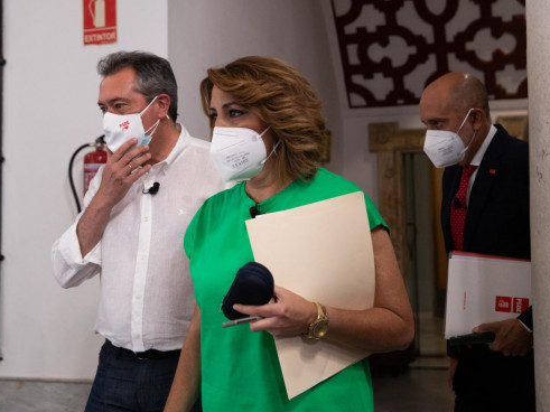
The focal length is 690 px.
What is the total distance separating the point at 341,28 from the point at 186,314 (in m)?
5.12

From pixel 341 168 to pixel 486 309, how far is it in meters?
4.98

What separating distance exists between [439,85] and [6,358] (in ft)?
7.81

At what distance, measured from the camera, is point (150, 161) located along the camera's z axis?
216 cm

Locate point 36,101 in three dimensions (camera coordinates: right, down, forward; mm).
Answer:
(-1141, -501, 3333)

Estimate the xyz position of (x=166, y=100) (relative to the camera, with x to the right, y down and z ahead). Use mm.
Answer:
(-344, -335, 2195)

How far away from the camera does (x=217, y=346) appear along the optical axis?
1.57 m

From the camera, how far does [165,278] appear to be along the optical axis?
2020 millimetres

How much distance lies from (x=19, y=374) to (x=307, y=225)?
2.39 metres

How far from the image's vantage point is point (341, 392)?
1466mm

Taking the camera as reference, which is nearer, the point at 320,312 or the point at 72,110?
the point at 320,312

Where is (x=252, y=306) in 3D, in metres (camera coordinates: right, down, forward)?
(-0.04, 0.19, 1.30)

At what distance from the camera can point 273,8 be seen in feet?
16.2

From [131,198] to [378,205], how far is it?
17.3 feet

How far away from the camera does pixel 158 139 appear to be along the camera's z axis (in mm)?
2176

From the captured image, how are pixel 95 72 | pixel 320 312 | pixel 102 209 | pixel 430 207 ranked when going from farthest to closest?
pixel 430 207
pixel 95 72
pixel 102 209
pixel 320 312

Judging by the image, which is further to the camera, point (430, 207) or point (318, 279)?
point (430, 207)

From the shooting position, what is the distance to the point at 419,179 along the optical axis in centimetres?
807

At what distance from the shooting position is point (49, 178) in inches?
130

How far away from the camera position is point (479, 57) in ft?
21.3

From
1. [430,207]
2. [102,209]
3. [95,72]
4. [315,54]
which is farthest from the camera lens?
[430,207]

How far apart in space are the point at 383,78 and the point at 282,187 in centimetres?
548

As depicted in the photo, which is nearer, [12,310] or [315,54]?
[12,310]
